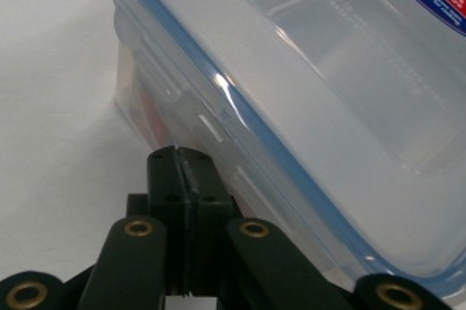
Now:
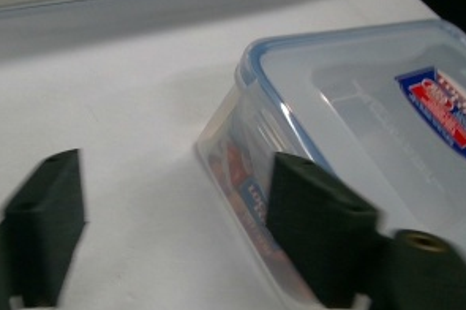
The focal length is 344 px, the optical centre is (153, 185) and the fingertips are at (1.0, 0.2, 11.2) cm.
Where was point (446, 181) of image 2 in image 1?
[450, 85]
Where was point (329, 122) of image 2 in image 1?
[266, 46]
